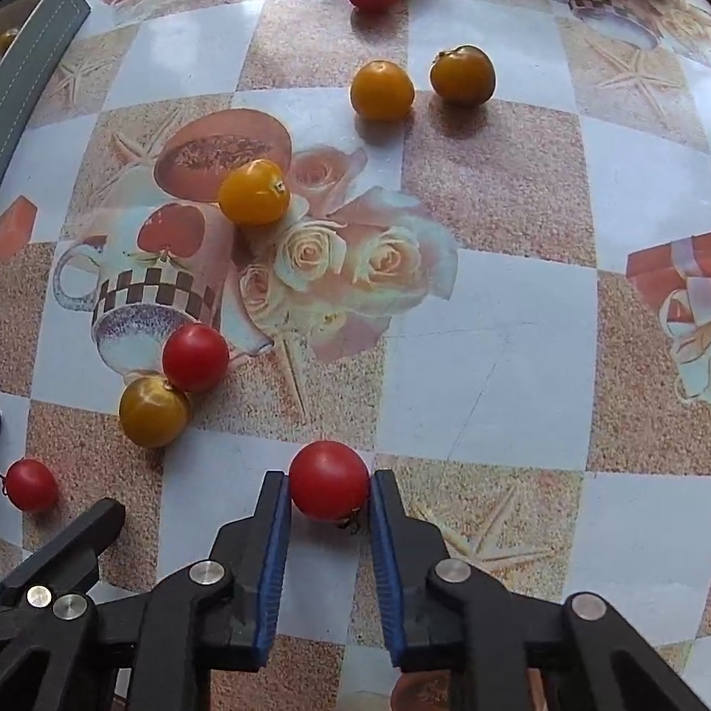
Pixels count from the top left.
**Question:** Of the two upright gridlines in a rule-of-thirds overlay, which one, right or left, is closer to the red tomato located at <196, 356>?
**Answer:** left

**Question:** Treating the image as a 2D array with row 0 at the bottom, is the red tomato located at <196, 356> in a lower-numbered row than the yellow tomato located at <253, 196>?
**Answer:** yes

**Question:** Stitching this image onto the right end of a panorama, would the red tomato located at <196, 356> sit nearer the stitch line than the far edge?
**Answer:** yes

